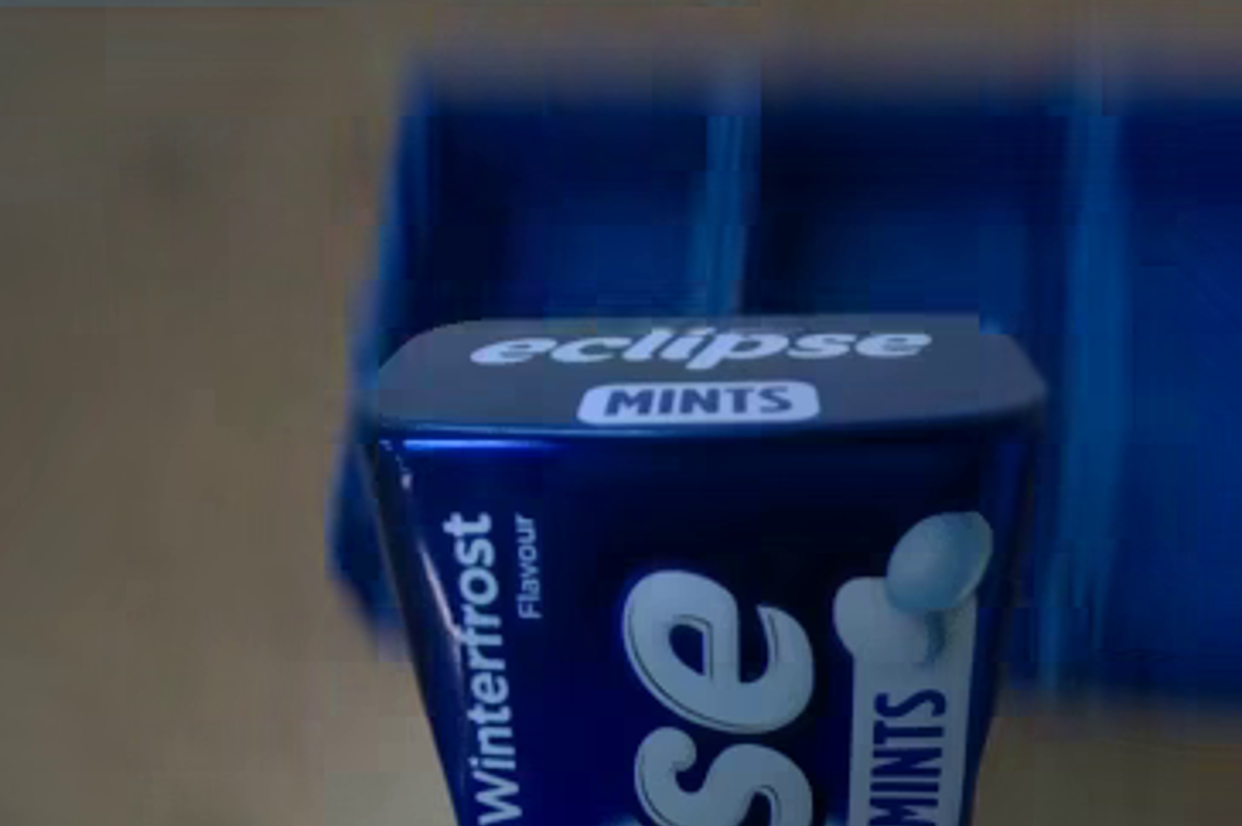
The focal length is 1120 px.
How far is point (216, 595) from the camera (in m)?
0.386
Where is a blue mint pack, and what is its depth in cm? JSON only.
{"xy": [704, 510], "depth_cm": 5.9}
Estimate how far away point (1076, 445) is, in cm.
28.0
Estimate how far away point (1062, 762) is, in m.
0.338
